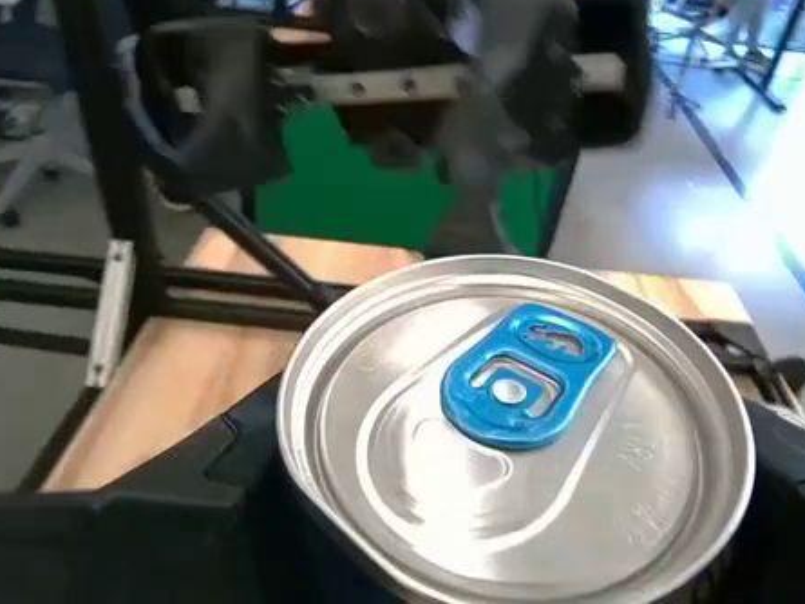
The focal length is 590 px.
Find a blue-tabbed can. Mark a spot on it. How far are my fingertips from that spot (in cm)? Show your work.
Where the fingertips would meet: at (491, 372), depth ~ 10.9 cm
Blue-tabbed can: at (516, 427), depth ~ 6.8 cm
Forward = object depth - fingertip depth = 6.8 - 10.9 = -4.1 cm
Right of the fingertips ~ -0.1 cm
Down from the fingertips ~ 0.0 cm
Total distance = sqrt(forward**2 + right**2 + down**2) = sqrt((-4.1)**2 + (-0.1)**2 + 0.0**2) = 4.1 cm
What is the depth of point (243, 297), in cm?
71.3
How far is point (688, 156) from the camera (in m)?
3.205
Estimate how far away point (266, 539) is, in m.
0.064
